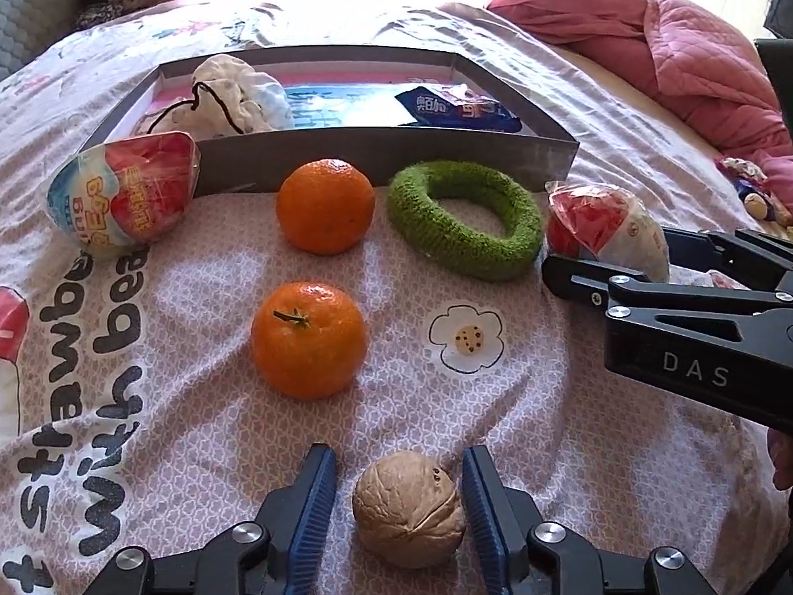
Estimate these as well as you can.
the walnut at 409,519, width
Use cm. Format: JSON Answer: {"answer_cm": 2.7}
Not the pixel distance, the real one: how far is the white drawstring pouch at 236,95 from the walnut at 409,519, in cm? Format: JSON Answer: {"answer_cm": 22.4}
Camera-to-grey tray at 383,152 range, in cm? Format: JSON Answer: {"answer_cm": 19.2}
